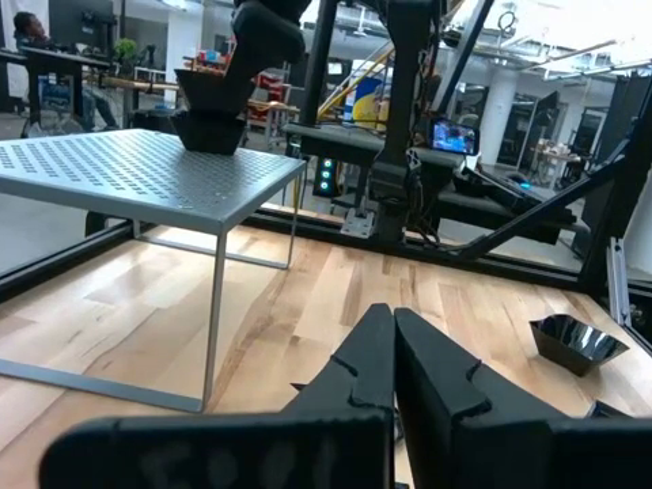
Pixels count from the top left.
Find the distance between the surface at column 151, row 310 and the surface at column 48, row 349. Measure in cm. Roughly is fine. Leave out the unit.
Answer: 9
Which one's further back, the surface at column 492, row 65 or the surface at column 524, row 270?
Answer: surface at column 492, row 65
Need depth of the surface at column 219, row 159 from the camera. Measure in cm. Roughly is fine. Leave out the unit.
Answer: 44
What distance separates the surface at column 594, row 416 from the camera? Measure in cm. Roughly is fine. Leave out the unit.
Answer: 35
